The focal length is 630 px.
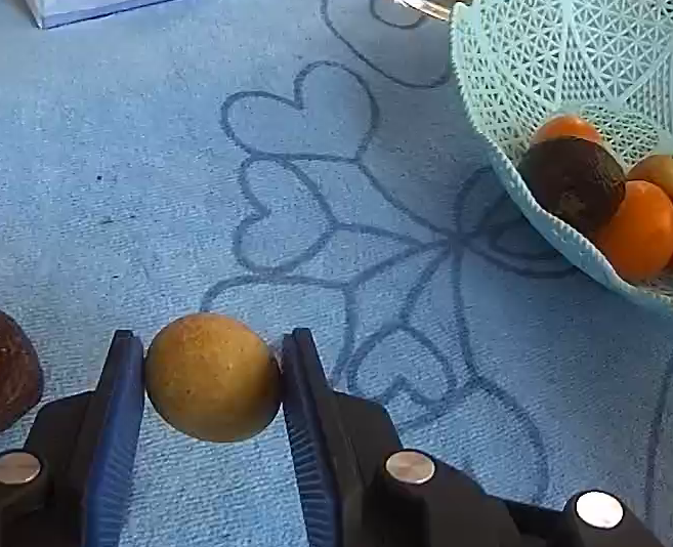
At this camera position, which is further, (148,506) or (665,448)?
(665,448)

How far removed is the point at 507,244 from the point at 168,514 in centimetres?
16.2

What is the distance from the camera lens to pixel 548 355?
0.220m

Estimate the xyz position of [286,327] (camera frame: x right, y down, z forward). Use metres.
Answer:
(-0.016, 0.018, 0.206)

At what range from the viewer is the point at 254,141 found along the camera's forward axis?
25.2 cm

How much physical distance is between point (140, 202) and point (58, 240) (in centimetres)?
3.4

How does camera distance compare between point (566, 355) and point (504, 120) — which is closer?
point (566, 355)

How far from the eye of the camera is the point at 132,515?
0.525 feet

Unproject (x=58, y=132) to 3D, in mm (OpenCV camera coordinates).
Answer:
(-112, -56, 234)

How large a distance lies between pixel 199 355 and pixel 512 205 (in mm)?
185

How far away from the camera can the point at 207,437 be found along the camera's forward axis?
122mm

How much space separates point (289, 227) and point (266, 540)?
0.113m

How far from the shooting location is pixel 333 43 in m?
0.304

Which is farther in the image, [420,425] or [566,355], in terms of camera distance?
[566,355]

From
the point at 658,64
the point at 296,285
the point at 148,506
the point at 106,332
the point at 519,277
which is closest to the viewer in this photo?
the point at 148,506

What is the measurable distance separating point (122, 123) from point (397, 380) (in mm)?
150

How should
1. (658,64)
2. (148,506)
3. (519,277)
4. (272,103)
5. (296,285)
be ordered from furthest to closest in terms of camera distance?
1. (658,64)
2. (272,103)
3. (519,277)
4. (296,285)
5. (148,506)

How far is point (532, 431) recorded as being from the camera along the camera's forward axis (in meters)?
0.197

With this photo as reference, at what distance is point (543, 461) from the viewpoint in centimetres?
19.2

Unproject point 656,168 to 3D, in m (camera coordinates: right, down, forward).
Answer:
(0.144, -0.041, 0.253)

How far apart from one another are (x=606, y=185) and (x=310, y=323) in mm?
118

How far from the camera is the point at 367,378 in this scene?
0.661ft

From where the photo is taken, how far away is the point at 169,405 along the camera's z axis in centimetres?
11.7
